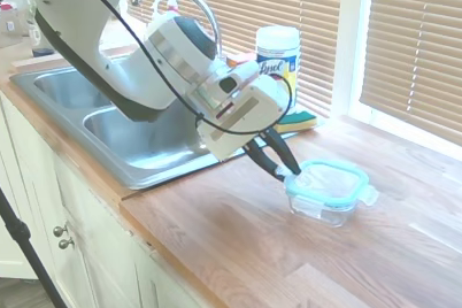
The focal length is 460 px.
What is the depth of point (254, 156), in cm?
81.9
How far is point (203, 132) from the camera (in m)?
0.839
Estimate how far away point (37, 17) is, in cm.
51.8
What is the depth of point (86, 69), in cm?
58.1
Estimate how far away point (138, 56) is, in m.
0.664
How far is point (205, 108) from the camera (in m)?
0.770
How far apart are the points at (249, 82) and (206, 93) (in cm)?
8.0
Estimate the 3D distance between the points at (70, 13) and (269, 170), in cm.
43.0
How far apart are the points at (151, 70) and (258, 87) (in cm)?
16.6
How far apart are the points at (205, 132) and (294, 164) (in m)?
0.177
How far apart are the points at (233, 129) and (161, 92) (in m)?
0.166
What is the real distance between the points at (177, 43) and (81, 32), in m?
0.156
